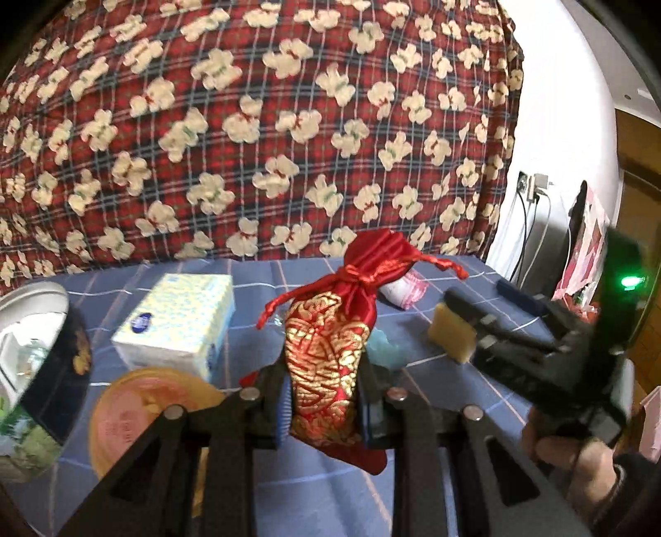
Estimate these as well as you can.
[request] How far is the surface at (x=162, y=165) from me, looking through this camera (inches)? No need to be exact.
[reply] about 12 inches
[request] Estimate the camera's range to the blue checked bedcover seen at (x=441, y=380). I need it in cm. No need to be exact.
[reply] about 24 centimeters
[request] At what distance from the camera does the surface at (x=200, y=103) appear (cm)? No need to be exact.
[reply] about 27 centimeters
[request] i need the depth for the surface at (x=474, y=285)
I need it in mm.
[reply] about 471 millimeters
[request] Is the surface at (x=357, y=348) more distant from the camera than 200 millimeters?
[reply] nope
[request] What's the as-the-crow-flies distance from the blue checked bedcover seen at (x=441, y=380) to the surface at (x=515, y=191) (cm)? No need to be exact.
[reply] about 74 centimeters
